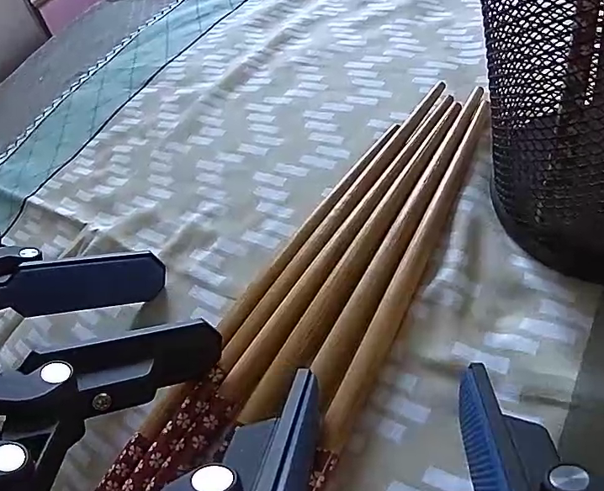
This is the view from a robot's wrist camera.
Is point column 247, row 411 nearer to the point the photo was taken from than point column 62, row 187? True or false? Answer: true
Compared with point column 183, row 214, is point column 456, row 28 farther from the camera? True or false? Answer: true
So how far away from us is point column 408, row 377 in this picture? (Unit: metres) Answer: 0.131 m
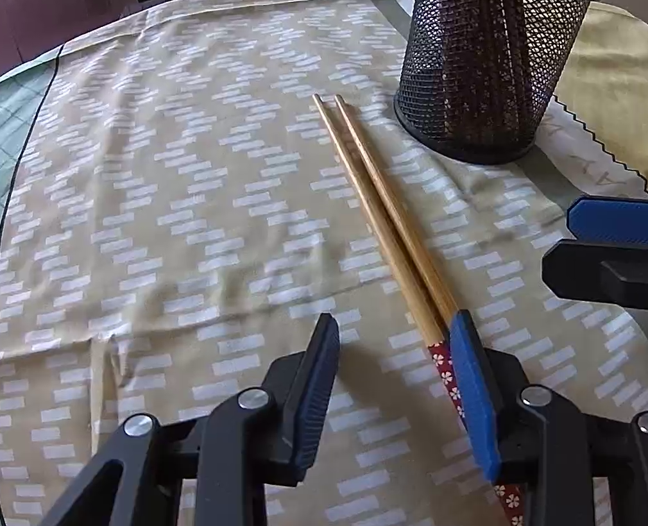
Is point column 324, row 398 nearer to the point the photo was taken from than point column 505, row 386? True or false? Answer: false
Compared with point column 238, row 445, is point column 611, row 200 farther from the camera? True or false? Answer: true
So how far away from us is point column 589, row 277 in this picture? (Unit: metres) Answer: 0.094 m
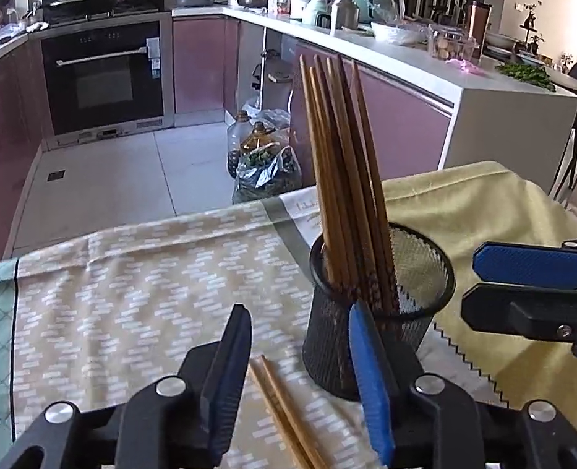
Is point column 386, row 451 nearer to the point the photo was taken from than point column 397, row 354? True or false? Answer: true
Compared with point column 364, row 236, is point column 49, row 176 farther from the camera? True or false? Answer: true
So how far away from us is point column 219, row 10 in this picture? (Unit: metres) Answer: 2.017 m
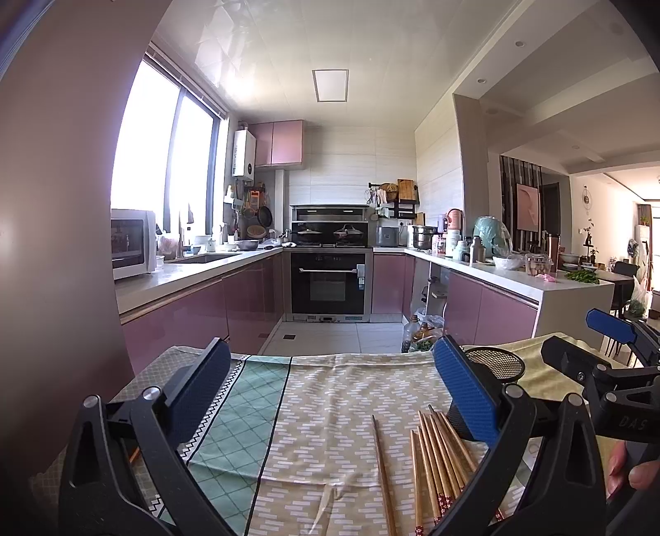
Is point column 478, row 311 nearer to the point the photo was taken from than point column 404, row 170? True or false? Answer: true
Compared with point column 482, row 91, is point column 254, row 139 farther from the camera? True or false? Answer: true
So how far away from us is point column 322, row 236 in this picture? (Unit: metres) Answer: 2.706 m
